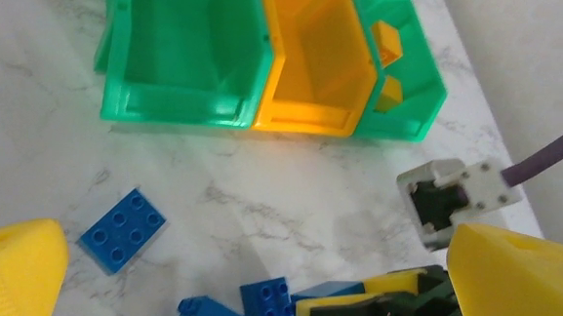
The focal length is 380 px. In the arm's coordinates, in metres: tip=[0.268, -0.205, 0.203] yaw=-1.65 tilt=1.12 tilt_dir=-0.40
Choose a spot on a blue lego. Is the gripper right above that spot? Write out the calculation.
Blue lego: at (121, 232)
Spot straight below the gripper: (92, 294)
Offset right in the image ~ 0.006 m
Offset up in the image ~ 0.036 m
Image right, in the arm's axes = (cos(yaw), sin(yaw)) = (cos(-1.65), sin(-1.65)) = (-0.079, -0.997)
Image up, in the arm's axes = (-sin(yaw), cos(yaw)) = (0.997, -0.079)
Move = offset right * image right + offset up * image up = 0.006 * (-0.079, -0.997) + 0.036 * (0.997, -0.079) = (0.035, -0.009) m
Goal = tip + move = (0.268, -0.205) + (0.035, -0.009) = (0.303, -0.214) m
Distance to move = sqrt(0.035**2 + (-0.009)**2) = 0.036 m
Lined up (within 0.02 m)? 0.036 >= 0.02, so no
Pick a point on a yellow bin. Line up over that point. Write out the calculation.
Yellow bin: at (323, 75)
Spot straight below the gripper: (92, 294)
Offset right in the image ~ 0.189 m
Offset up in the image ~ 0.227 m
Image right, in the arm's axes = (cos(yaw), sin(yaw)) = (cos(-1.65), sin(-1.65)) = (-0.079, -0.997)
Image up, in the arm's axes = (-sin(yaw), cos(yaw)) = (0.997, -0.079)
Move = offset right * image right + offset up * image up = 0.189 * (-0.079, -0.997) + 0.227 * (0.997, -0.079) = (0.211, -0.206) m
Goal = tip + move = (0.268, -0.205) + (0.211, -0.206) = (0.479, -0.411) m
Distance to move = sqrt(0.211**2 + (-0.206)**2) = 0.295 m
Already lined up (within 0.02 m)? 0.295 >= 0.02, so no
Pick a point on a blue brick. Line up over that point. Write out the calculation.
Blue brick: at (266, 300)
Spot straight below the gripper: (92, 294)
Offset right in the image ~ 0.117 m
Offset up in the image ~ 0.000 m
Image right, in the arm's axes = (cos(yaw), sin(yaw)) = (cos(-1.65), sin(-1.65)) = (-0.079, -0.997)
Image up, in the arm's axes = (-sin(yaw), cos(yaw)) = (0.997, -0.079)
Move = offset right * image right + offset up * image up = 0.117 * (-0.079, -0.997) + 0.000 * (0.997, -0.079) = (-0.009, -0.117) m
Goal = tip + move = (0.268, -0.205) + (-0.009, -0.117) = (0.259, -0.322) m
Distance to move = sqrt((-0.009)**2 + (-0.117)**2) = 0.117 m
Already lined up (within 0.02 m)? 0.117 >= 0.02, so no
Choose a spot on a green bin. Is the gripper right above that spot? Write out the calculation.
Green bin: at (407, 122)
Spot straight below the gripper: (92, 294)
Offset right in the image ~ 0.288 m
Offset up in the image ~ 0.188 m
Image right, in the arm's axes = (cos(yaw), sin(yaw)) = (cos(-1.65), sin(-1.65)) = (-0.079, -0.997)
Image up, in the arm's axes = (-sin(yaw), cos(yaw)) = (0.997, -0.079)
Move = offset right * image right + offset up * image up = 0.288 * (-0.079, -0.997) + 0.188 * (0.997, -0.079) = (0.165, -0.302) m
Goal = tip + move = (0.268, -0.205) + (0.165, -0.302) = (0.433, -0.507) m
Distance to move = sqrt(0.165**2 + (-0.302)**2) = 0.344 m
Lined up (within 0.02 m)? 0.344 >= 0.02, so no
